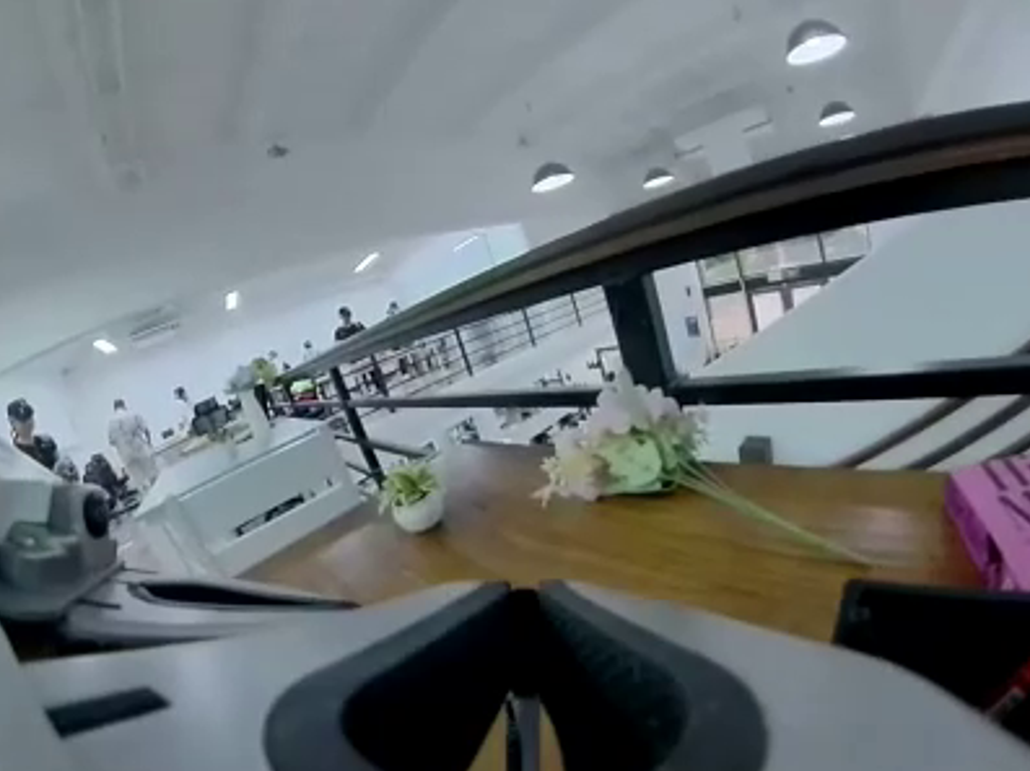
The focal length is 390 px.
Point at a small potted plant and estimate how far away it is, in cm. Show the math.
Position in the image: (413, 497)
Opposite edges: (401, 465), (422, 529)
Span in the image = √((422 − 401)² + (529 − 465)²) = 67 px
True span ≈ 8.1 cm
Distance from the camera = focal length × true span ÷ span in the image = 390 × 8.1 ÷ 67 = 47.1 cm
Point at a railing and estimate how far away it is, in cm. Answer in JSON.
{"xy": [839, 190], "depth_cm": 26.5}
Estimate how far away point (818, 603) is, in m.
0.19
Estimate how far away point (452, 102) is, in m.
3.63
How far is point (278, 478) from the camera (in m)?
0.69
